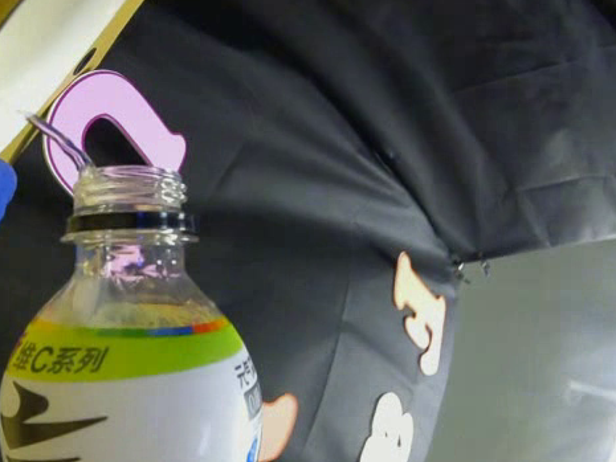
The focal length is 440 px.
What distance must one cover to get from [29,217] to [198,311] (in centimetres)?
61.1

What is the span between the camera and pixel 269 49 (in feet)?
2.93

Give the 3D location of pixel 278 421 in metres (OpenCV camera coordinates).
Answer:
(-0.036, 0.408, 0.745)

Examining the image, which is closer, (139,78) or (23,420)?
(23,420)

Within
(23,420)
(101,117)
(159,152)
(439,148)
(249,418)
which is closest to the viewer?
(23,420)

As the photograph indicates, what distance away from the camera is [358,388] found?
95.0 cm

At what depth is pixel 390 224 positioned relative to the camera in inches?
47.49

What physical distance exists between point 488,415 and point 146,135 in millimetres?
1299

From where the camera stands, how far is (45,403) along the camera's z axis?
55mm

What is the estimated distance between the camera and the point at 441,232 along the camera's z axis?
1.42m

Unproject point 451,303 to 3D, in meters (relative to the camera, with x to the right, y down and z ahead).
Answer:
(0.527, 0.252, 1.462)

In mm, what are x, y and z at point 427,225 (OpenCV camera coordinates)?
(387, -36, 1343)

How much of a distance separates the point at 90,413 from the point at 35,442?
0.01 meters

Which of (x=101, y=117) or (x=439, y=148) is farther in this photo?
(x=439, y=148)

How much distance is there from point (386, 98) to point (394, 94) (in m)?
0.03

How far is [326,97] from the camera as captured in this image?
3.284 ft

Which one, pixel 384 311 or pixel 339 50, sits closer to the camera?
pixel 339 50

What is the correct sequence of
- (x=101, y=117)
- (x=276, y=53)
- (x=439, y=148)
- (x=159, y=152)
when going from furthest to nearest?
(x=439, y=148), (x=276, y=53), (x=159, y=152), (x=101, y=117)

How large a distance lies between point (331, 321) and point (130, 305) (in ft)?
2.95

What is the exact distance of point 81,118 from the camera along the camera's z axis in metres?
0.59

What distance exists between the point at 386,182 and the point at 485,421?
86.8cm

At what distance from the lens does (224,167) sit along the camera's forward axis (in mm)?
876

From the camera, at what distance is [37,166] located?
0.56 metres
